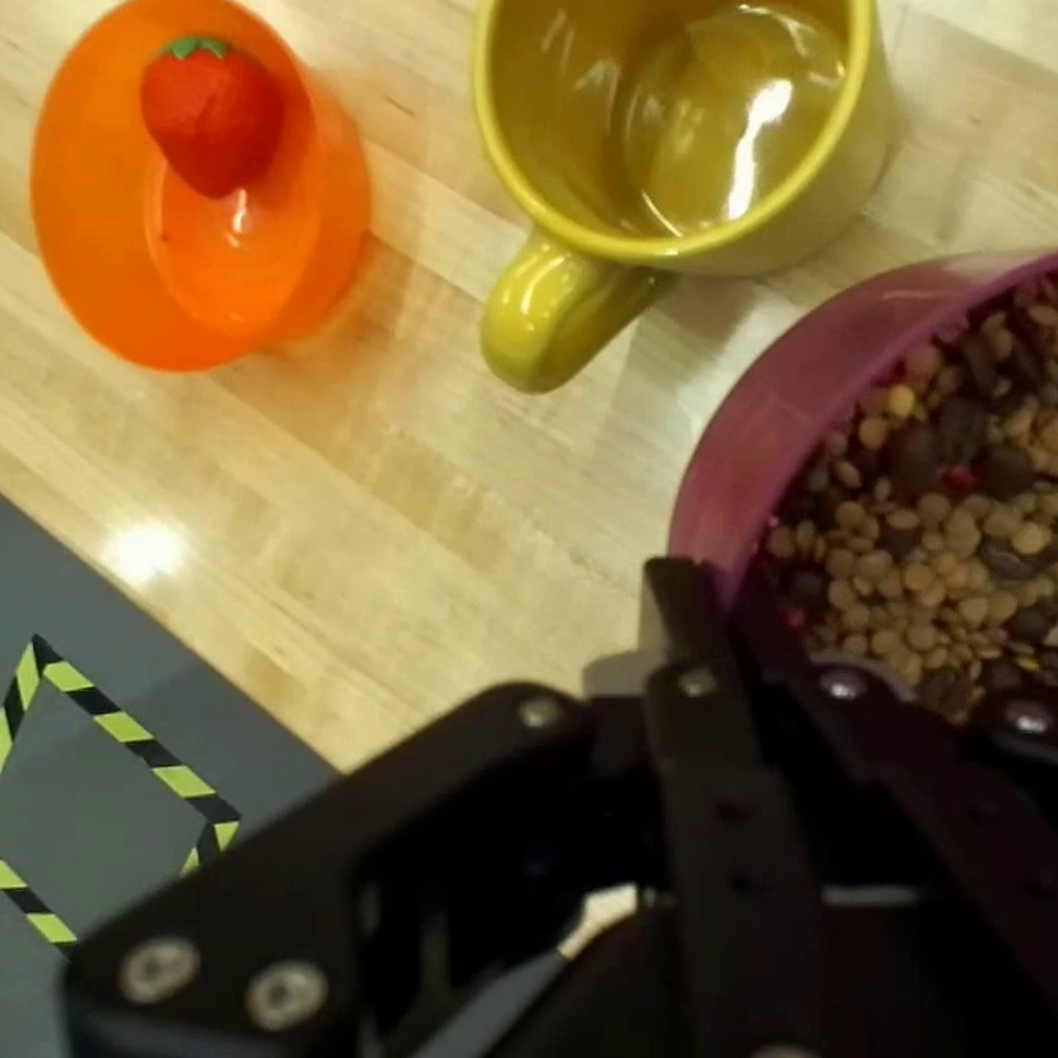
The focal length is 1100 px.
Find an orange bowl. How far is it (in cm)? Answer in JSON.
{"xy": [89, 202], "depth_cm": 39.1}
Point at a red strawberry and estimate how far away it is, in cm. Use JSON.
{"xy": [212, 119], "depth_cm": 35.5}
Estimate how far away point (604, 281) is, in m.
0.260
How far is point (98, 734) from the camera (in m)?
1.832
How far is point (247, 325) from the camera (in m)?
0.379
